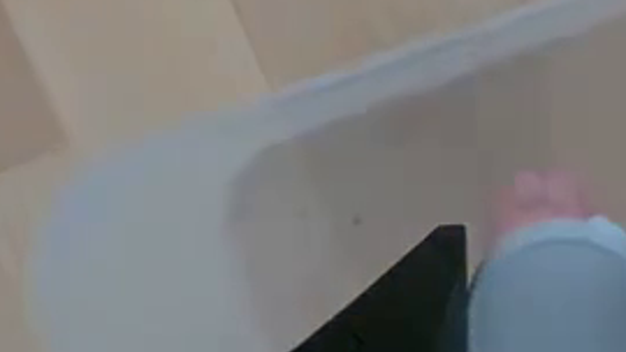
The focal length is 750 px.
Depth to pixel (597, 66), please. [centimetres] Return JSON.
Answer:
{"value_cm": 16.4}
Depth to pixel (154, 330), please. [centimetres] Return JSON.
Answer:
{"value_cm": 18.6}
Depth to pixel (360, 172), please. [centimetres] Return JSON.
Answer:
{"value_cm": 17.5}
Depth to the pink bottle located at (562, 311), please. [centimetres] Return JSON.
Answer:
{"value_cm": 9.2}
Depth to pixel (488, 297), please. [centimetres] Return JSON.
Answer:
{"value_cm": 9.4}
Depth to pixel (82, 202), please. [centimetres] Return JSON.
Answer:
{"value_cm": 18.5}
